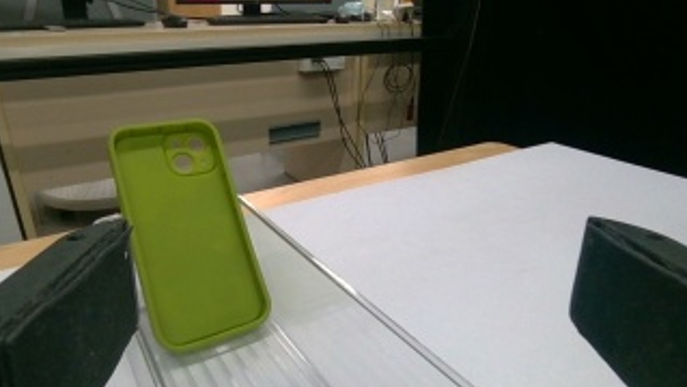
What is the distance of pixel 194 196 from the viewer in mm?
314

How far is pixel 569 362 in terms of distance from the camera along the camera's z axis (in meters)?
0.293

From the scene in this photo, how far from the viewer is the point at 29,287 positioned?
6.2 centimetres

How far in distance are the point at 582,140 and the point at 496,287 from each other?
1334 mm

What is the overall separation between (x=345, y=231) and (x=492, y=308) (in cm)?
15.5

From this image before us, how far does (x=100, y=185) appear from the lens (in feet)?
5.953

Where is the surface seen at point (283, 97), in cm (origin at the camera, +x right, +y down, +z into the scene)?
(-21.4, -33.4, 163.3)

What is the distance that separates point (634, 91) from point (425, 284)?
1.257 metres

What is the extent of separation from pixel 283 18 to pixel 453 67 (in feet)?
2.245

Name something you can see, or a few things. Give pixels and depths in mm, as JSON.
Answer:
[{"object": "green phone case", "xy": [188, 235], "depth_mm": 304}]

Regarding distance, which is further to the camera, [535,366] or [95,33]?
[95,33]

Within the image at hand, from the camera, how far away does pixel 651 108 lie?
130.6cm

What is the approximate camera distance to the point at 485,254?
16.38 inches

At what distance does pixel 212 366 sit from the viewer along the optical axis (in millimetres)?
271

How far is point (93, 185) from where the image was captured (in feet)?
5.937

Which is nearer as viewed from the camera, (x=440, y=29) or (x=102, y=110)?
(x=102, y=110)

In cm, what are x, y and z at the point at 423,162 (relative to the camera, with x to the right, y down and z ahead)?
(11.7, -4.6, 71.4)

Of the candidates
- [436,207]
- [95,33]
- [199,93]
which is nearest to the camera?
[436,207]
